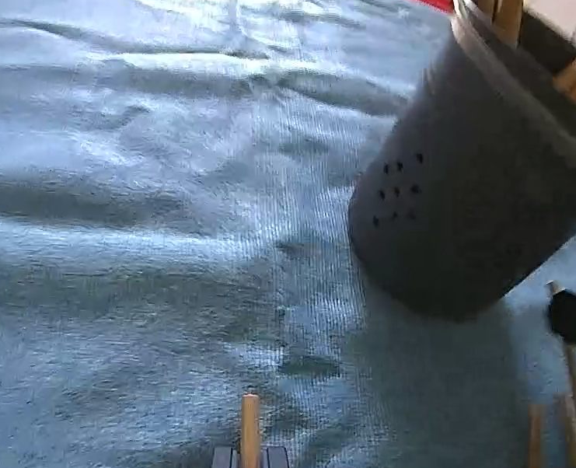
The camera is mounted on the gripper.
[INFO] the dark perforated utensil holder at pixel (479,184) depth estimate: 13.3 centimetres
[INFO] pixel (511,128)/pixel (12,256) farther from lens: pixel (12,256)
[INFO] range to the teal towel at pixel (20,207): 15.3 centimetres
